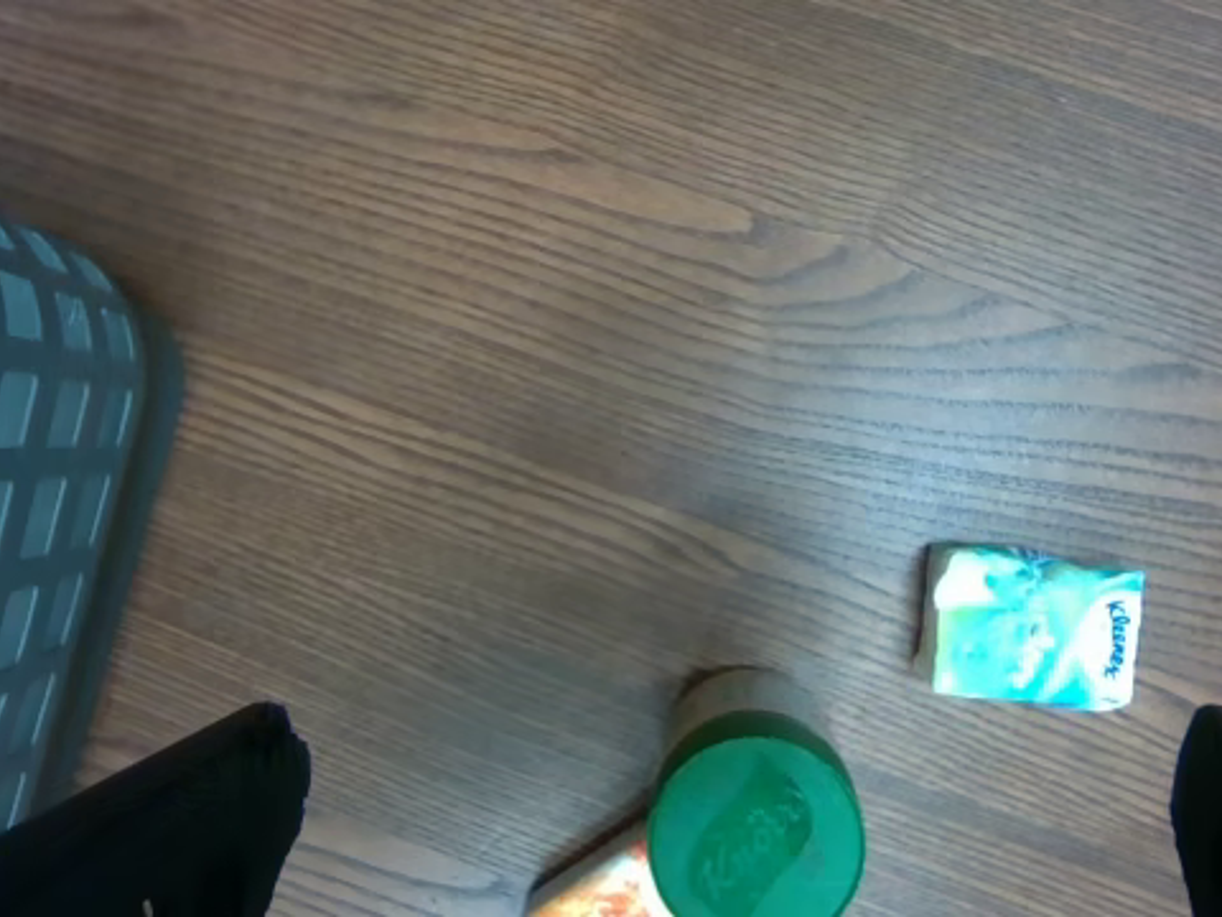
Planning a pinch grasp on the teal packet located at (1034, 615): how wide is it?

53 mm

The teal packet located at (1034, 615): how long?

75 mm

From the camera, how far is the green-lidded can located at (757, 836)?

239 mm

